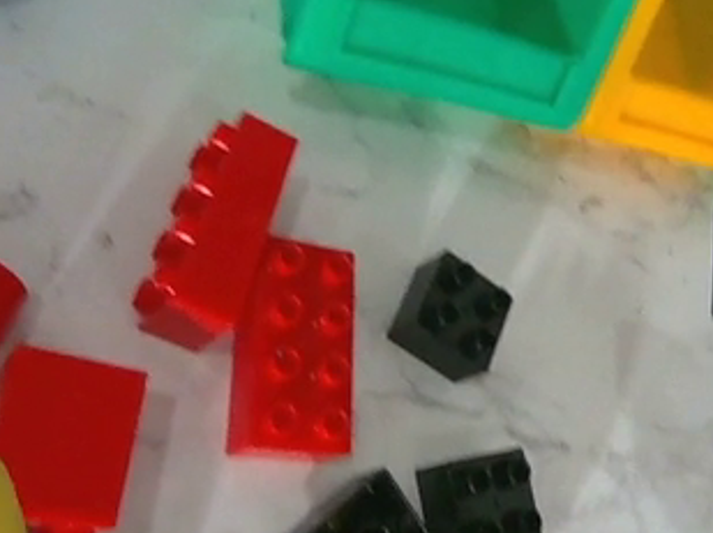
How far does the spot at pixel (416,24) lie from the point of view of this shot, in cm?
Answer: 29.8 centimeters.
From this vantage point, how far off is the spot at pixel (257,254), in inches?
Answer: 10.2 inches.
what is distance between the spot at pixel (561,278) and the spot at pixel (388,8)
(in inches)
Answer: 5.1 inches.
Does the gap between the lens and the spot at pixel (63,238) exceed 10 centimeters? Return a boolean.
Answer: True
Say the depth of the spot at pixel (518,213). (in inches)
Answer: 13.9 inches.
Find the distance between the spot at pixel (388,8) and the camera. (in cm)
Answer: 29.1 centimeters.
